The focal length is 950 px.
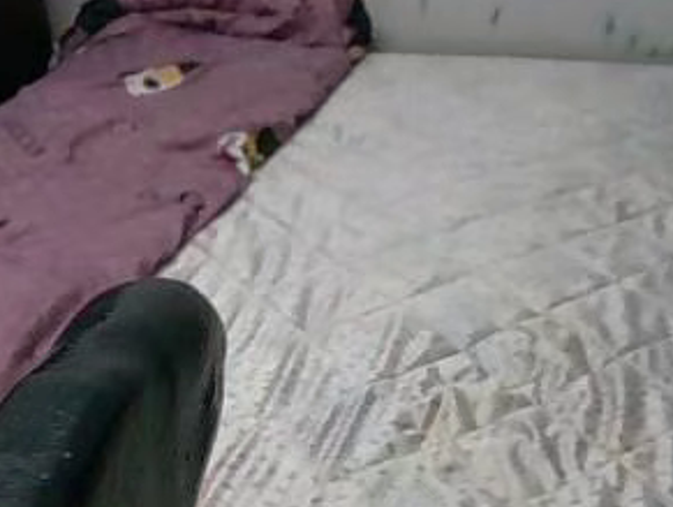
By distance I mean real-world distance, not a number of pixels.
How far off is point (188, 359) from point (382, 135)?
1203mm

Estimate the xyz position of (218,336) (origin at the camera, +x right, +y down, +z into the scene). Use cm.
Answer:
(-1.3, 0.9, 10.4)

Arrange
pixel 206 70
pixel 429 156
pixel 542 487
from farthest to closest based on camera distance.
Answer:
pixel 206 70 > pixel 429 156 > pixel 542 487

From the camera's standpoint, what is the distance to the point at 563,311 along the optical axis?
86.1 cm

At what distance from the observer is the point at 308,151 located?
4.087 feet

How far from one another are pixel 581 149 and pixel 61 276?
2.154 ft

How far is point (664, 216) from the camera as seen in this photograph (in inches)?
40.10

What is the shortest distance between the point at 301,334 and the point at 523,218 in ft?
1.04

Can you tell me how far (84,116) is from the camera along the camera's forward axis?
131.4 centimetres

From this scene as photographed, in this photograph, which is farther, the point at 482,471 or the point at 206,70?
the point at 206,70

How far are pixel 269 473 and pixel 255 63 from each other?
88.6cm

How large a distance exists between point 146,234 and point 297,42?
605 millimetres

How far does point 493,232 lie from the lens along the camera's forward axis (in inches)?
39.64

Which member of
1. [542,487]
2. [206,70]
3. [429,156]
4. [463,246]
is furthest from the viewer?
[206,70]

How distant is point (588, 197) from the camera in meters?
1.07

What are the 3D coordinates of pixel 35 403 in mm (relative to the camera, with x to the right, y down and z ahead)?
(-23, 12, 75)

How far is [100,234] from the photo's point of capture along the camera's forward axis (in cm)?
102.4

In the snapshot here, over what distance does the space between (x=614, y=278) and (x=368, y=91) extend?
63.3 cm

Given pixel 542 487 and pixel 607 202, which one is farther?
pixel 607 202

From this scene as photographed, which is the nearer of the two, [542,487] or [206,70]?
[542,487]

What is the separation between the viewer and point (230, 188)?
113.4cm

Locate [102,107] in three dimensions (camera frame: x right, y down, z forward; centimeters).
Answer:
(-31.5, -19.7, 133.8)

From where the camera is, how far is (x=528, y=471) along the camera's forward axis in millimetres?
678
